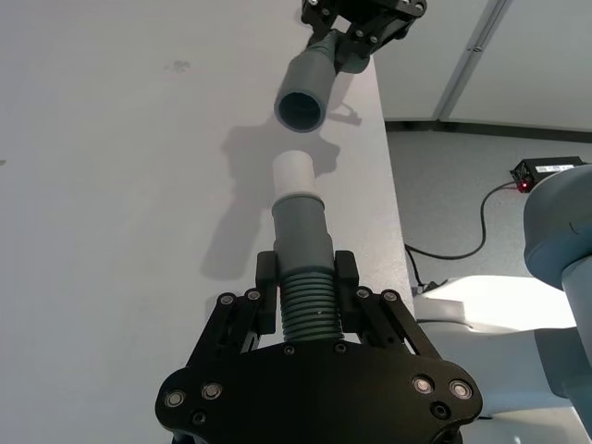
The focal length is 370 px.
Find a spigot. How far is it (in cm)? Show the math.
Location: (294, 173)
Edge pixels: (274, 249), (332, 242)
Size in the image = sqrt((332 - 274)^2 + (249 - 242)^2) = 58 px
Actual size: about 2.7 cm
Distance from the camera = focal length * actual size / size in the image = 370 * 2.7 / 58 = 17.2 cm
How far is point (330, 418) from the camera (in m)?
0.089
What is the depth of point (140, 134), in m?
0.327
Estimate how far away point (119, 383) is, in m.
0.204
